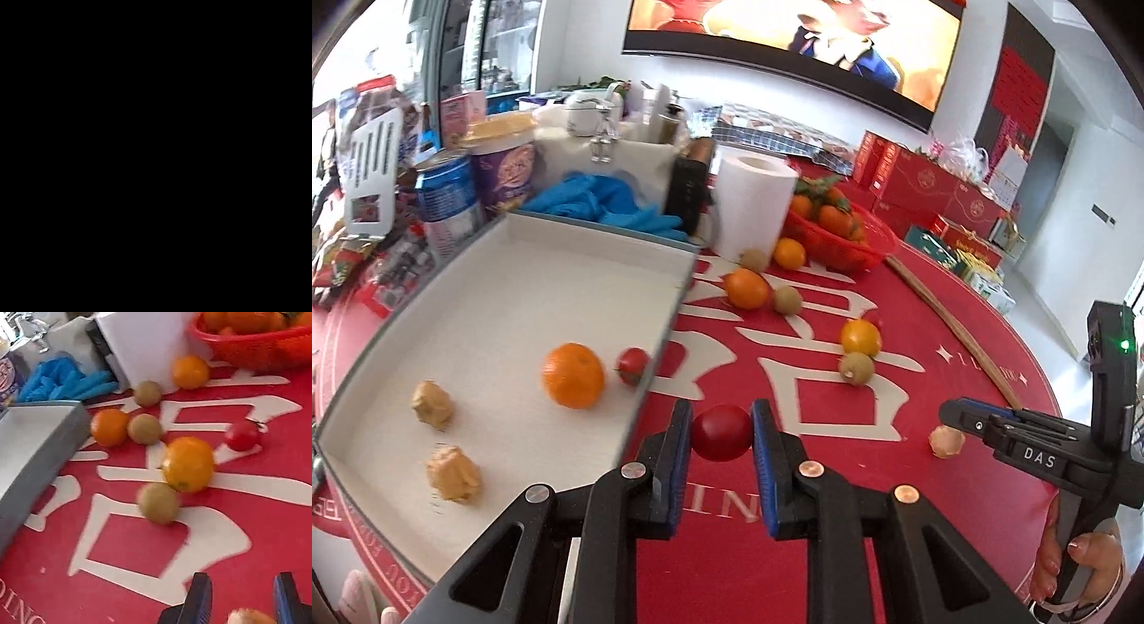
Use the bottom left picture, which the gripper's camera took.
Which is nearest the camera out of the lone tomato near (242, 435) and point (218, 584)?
point (218, 584)
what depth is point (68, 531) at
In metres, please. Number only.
0.232
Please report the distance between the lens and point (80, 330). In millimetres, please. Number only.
339
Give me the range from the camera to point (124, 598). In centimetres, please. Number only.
17.1
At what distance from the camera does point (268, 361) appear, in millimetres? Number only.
244
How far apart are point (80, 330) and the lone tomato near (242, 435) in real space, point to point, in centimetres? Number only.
25.1
